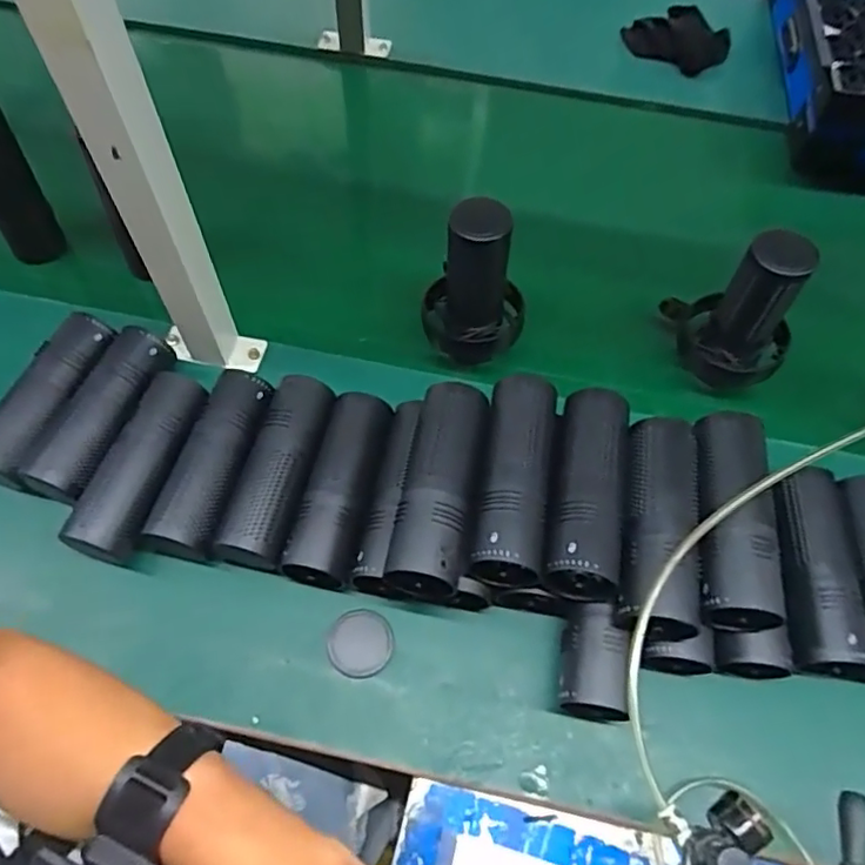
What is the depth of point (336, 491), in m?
0.525
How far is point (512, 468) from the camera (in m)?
0.486
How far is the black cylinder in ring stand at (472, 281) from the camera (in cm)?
60.2
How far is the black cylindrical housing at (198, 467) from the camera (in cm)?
56.8
